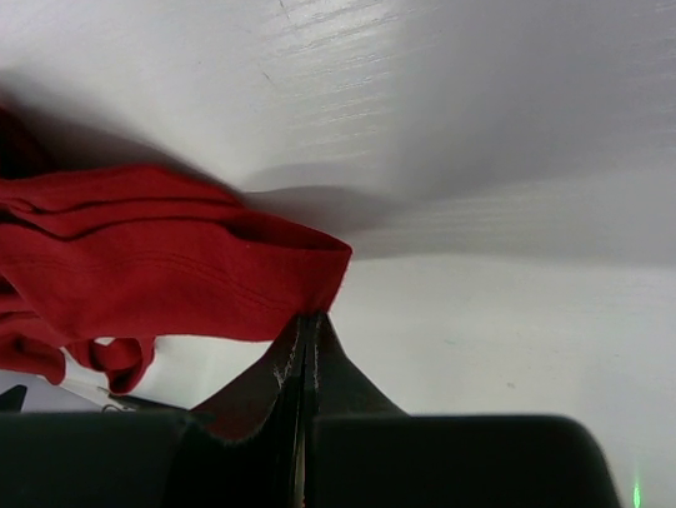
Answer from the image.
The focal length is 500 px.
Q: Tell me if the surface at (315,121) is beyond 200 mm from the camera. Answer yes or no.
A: no
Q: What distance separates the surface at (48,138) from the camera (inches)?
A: 6.6 in or so.
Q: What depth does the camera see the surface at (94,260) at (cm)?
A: Maybe 18.5 cm.
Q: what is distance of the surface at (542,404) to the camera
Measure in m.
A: Approximately 0.241 m.
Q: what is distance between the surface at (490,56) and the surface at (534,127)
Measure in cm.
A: It comes to 2.0 cm.
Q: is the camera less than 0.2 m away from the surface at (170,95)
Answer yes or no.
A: yes
